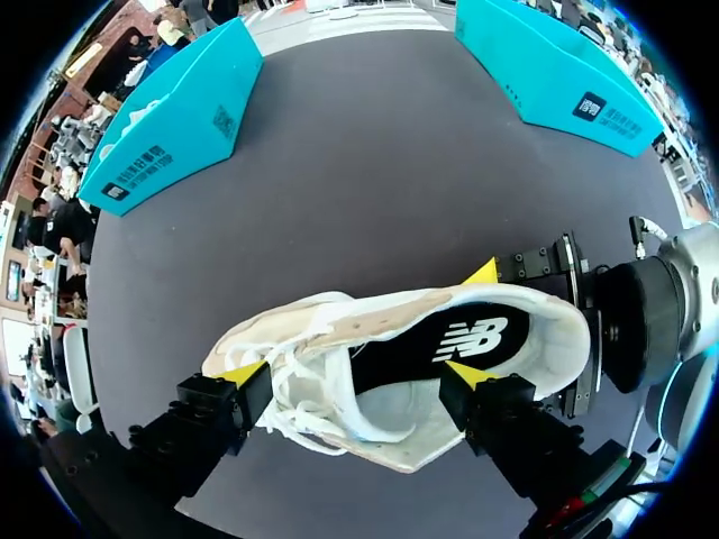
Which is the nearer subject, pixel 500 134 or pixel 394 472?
pixel 394 472

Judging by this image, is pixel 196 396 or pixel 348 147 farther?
pixel 348 147

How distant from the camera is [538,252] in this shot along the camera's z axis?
0.447ft

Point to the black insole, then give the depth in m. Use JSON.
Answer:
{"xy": [449, 343], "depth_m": 0.160}

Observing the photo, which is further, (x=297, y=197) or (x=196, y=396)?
(x=297, y=197)

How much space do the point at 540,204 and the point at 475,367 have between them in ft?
0.63

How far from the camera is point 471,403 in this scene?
7.2 centimetres

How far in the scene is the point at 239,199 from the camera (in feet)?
0.83

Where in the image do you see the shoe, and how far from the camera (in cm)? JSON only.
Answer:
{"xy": [392, 371], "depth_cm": 16.6}

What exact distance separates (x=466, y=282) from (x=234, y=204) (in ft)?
0.87

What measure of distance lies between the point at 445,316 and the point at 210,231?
0.901 feet

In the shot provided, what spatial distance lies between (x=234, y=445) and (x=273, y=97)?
41.9 cm

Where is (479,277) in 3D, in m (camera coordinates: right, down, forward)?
(0.092, 0.002, 0.163)

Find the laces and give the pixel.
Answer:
(306, 425)

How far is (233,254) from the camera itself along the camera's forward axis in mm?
241

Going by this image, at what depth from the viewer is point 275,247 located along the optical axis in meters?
0.23

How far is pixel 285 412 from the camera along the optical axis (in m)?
0.13

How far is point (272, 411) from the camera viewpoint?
130 millimetres

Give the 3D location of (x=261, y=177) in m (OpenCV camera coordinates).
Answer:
(-0.115, -0.117, 0.252)

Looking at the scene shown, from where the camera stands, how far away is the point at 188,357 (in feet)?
0.76
